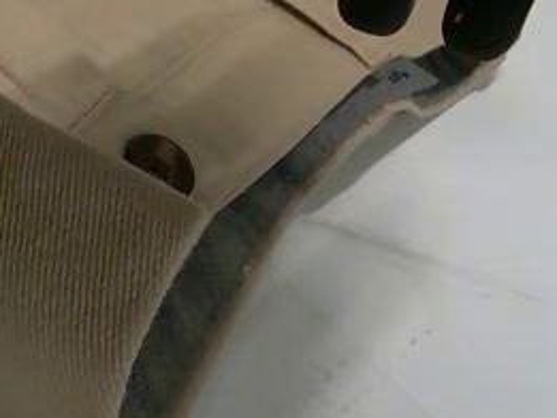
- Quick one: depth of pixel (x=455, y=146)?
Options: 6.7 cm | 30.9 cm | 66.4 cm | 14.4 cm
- 30.9 cm
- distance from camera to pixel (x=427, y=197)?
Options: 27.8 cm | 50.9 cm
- 27.8 cm
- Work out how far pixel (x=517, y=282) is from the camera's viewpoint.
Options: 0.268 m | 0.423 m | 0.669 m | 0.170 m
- 0.268 m
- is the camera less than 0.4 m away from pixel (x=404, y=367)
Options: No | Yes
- Yes
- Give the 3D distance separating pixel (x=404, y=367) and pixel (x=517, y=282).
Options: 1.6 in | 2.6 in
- 2.6 in
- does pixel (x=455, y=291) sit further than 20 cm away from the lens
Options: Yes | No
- Yes
